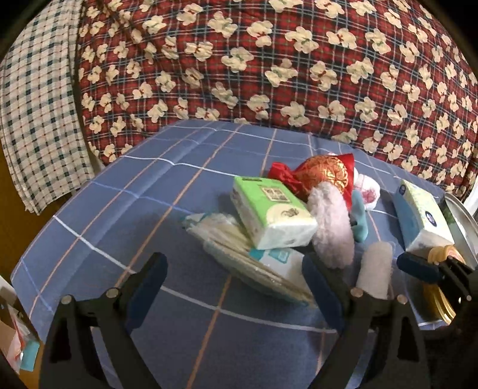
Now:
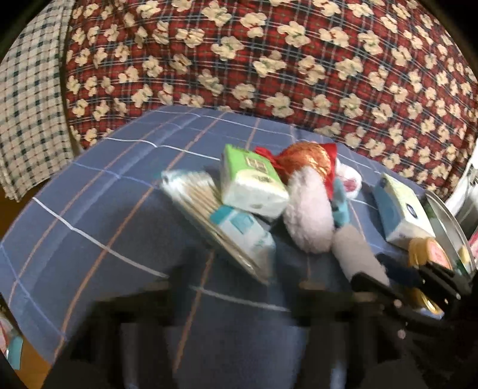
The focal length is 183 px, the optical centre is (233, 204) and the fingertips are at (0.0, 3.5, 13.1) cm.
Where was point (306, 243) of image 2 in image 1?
[335, 260]
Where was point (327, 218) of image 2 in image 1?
[350, 234]
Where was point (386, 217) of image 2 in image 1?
[405, 227]
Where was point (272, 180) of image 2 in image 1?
[298, 209]
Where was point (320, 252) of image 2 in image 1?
[346, 266]
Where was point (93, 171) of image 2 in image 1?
[112, 191]
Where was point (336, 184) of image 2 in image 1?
[354, 197]
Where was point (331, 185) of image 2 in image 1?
[350, 198]
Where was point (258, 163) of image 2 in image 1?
[276, 191]
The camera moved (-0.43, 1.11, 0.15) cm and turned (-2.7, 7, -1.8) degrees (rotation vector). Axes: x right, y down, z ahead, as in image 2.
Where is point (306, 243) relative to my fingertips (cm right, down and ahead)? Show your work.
Same point in image 1: (335, 260)
Lens distortion: too large to triangulate
Depth by eye ≈ 15.1 cm
Right of the camera ≈ 6.5 cm
Down from the camera ≈ 3.5 cm
Offset = (right, down, depth) - fingertips = (6.5, 3.5, 15.1) - (0.0, 3.5, 13.1) = (6.5, 0.0, 2.0) cm
Between the fingers? no
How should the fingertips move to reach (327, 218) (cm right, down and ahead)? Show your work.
Same point in image 1: (350, 234)
Lens distortion: too large to triangulate
Depth by eye ≈ 14.1 cm
Right of the camera ≈ 7.9 cm
Down from the camera ≈ 1.2 cm
Offset = (right, down, depth) - fingertips = (7.9, 1.2, 14.1) - (0.0, 3.5, 13.1) = (7.9, -2.3, 1.0) cm
Between the fingers? no
